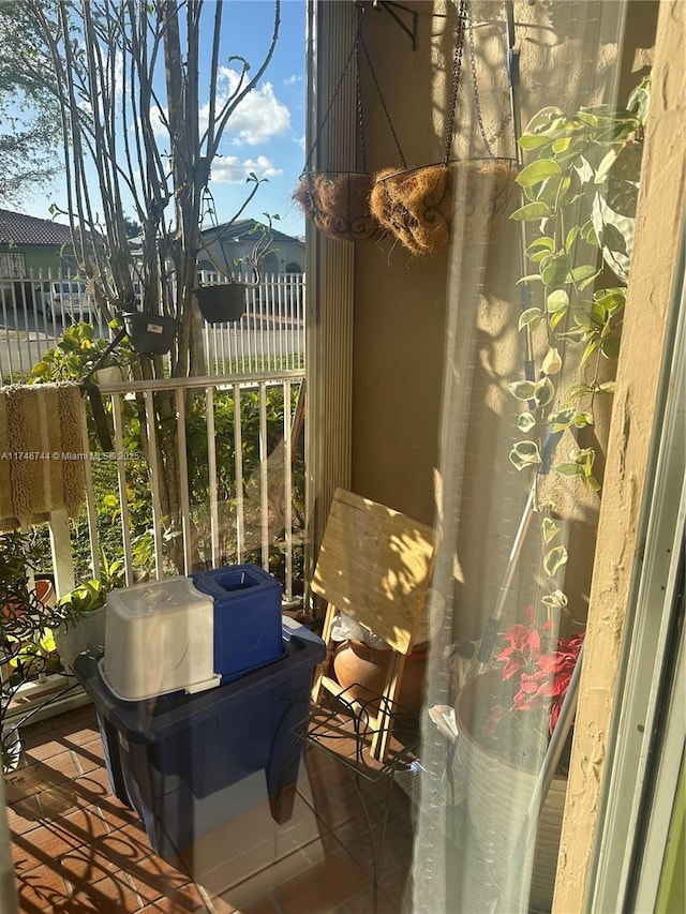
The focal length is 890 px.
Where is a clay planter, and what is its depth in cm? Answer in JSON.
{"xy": [504, 797], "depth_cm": 173.0}
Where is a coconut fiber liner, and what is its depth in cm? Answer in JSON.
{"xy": [435, 203], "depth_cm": 215.4}
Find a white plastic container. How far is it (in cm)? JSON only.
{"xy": [159, 640], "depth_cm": 215.0}
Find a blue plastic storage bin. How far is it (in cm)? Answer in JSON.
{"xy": [207, 745], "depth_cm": 222.3}
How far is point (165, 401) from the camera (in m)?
2.269
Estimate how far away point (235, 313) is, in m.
2.222
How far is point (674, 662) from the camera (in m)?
1.297
